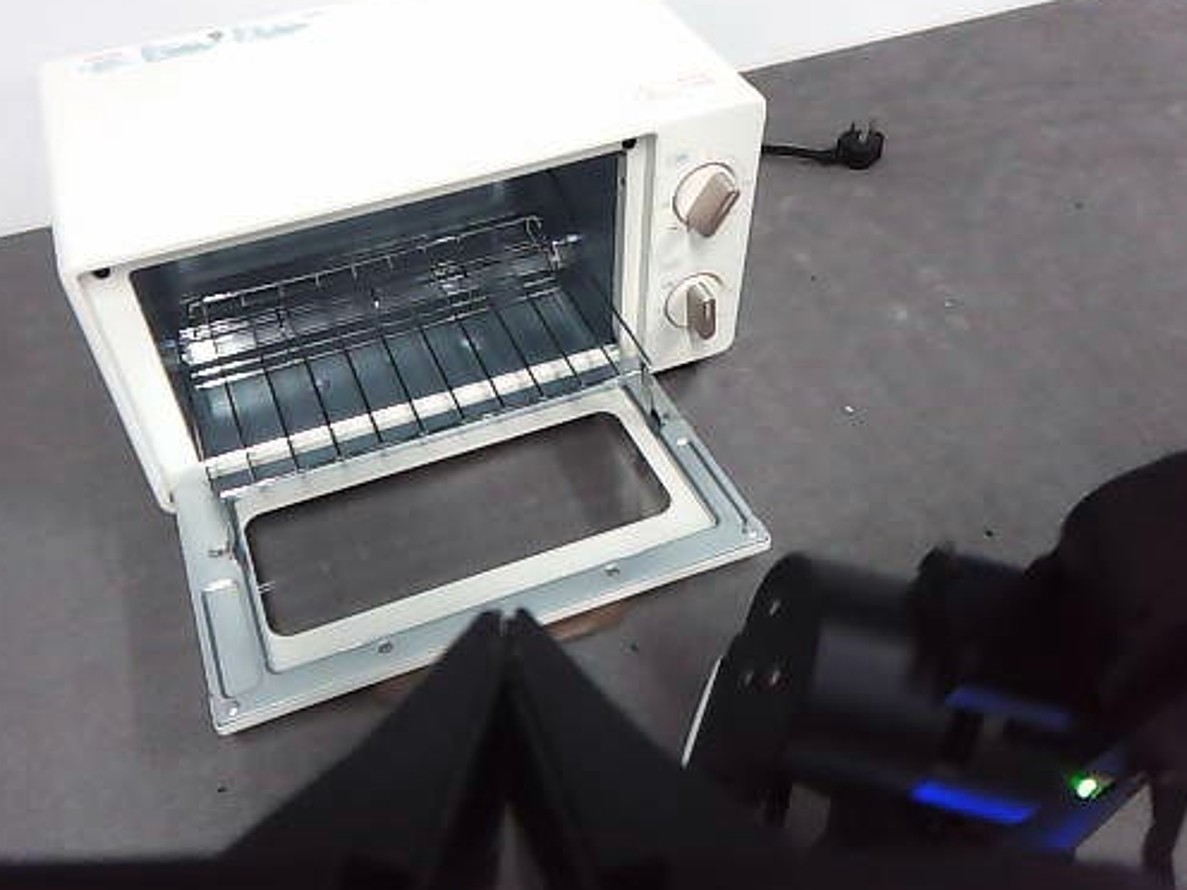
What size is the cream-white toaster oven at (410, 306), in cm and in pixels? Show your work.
True span ~ 35.7 cm
Opposite edges: (117, 406), (756, 189)
Apparent span = sqrt((756 - 117)**2 + (406 - 189)**2) = 675 px
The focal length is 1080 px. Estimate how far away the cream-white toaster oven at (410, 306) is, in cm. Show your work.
Depth = focal length * true span / apparent span = 1080 * 35.7 / 675 = 57.1 cm
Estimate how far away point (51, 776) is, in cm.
54.0
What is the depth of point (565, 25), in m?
0.626
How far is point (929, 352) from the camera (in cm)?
71.5
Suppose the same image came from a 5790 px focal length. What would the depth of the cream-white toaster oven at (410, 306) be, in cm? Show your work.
Depth = focal length * true span / apparent span = 5790 * 35.7 / 675 = 306.2 cm
